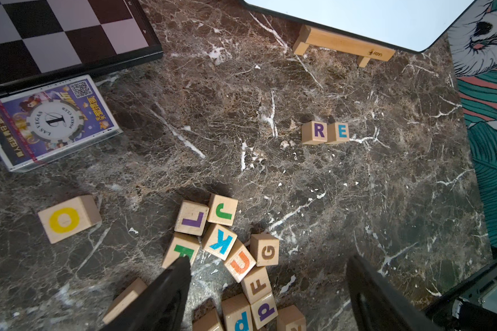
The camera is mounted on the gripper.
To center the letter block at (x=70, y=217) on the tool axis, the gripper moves 0.177 m to the left and 0.035 m down.
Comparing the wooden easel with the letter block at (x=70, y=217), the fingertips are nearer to the letter block.
